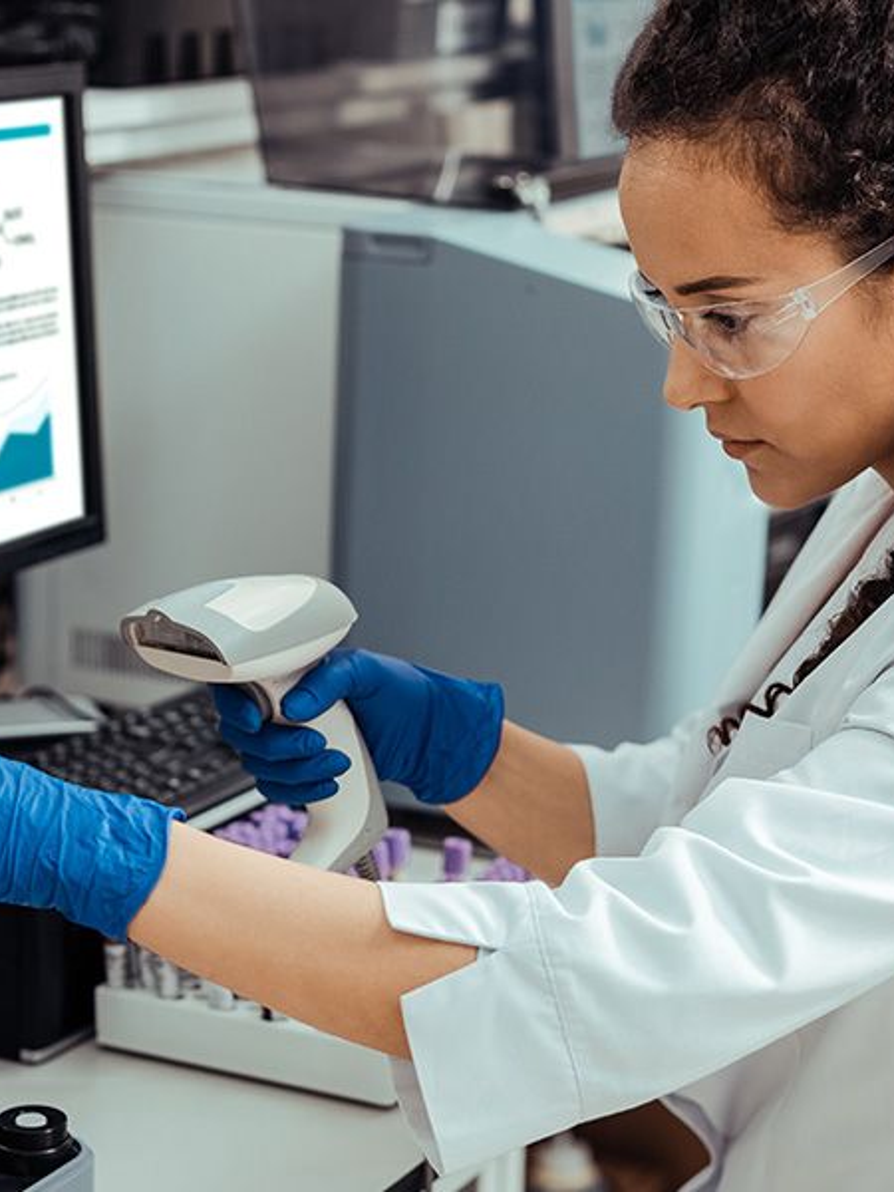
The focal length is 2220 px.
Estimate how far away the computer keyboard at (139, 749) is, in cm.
160.1
